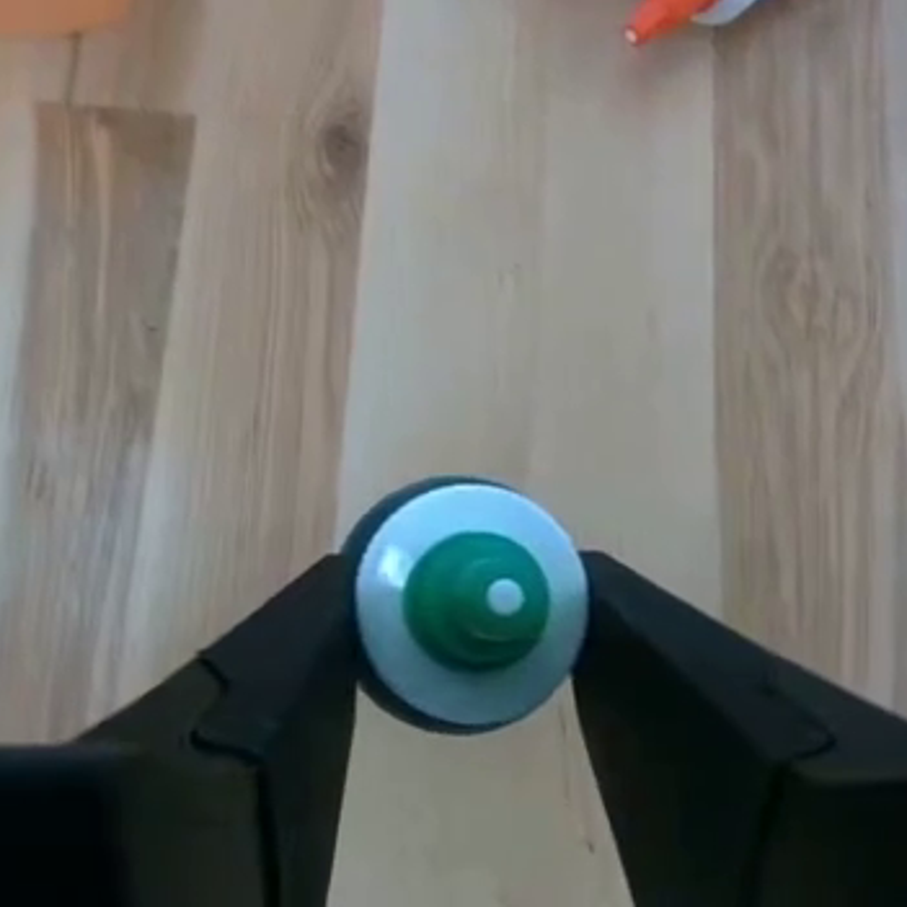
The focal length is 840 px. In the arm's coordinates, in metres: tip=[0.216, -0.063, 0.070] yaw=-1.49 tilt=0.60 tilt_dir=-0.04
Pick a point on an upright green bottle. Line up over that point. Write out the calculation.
Upright green bottle: at (469, 605)
Where the gripper would land: (470, 596)
Error right in the picture ≈ -0.003 m
Error up in the picture ≈ -0.003 m
Picture right, in the arm's axes = (cos(yaw), sin(yaw)) = (cos(-1.49), sin(-1.49)) = (0.081, -0.997)
Picture up, in the arm's axes = (-sin(yaw), cos(yaw)) = (0.997, 0.081)
Move = error right × picture right + error up × picture up = -0.003 × (0.081, -0.997) + (-0.003) × (0.997, 0.081) = (-0.003, 0.003) m
New position = tip + move = (0.216, -0.063) + (-0.003, 0.003) = (0.213, -0.060) m
Distance to move = √((-0.003)² + 0.003²) = 0.004 m
Already lined up (within 0.02 m)? 0.004 < 0.02, so yes
